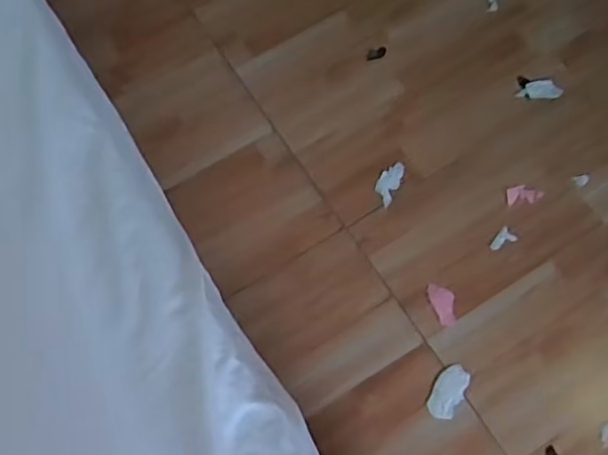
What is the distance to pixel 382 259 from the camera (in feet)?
3.596

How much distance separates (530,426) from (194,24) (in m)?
1.044

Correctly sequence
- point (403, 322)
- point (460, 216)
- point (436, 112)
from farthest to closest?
point (436, 112), point (460, 216), point (403, 322)

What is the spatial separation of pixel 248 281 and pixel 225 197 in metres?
0.168

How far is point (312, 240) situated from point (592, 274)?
20.98 inches

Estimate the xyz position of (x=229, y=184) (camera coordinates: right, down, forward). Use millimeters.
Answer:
(-138, -80, 1178)

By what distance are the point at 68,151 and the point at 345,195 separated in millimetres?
676

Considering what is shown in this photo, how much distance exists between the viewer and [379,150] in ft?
4.053

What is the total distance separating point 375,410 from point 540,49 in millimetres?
947

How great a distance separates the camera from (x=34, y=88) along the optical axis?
1.891ft

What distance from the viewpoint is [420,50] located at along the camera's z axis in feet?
4.592

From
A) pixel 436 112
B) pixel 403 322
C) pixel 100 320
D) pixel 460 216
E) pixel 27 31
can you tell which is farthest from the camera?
pixel 436 112

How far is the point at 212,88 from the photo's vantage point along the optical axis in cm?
129.2

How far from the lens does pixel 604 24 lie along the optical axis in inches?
60.47

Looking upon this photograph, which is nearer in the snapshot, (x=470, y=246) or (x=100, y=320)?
(x=100, y=320)

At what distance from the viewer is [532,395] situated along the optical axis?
3.389 feet

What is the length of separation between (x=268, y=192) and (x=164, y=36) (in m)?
0.466

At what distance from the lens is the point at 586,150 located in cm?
136.0

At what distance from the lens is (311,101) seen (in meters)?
1.315

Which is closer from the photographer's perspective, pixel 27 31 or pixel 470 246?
pixel 27 31

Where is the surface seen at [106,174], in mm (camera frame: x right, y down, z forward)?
(-166, -44, 531)

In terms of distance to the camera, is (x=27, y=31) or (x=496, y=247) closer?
(x=27, y=31)

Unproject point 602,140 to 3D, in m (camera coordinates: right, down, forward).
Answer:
(0.665, -0.193, 1.409)
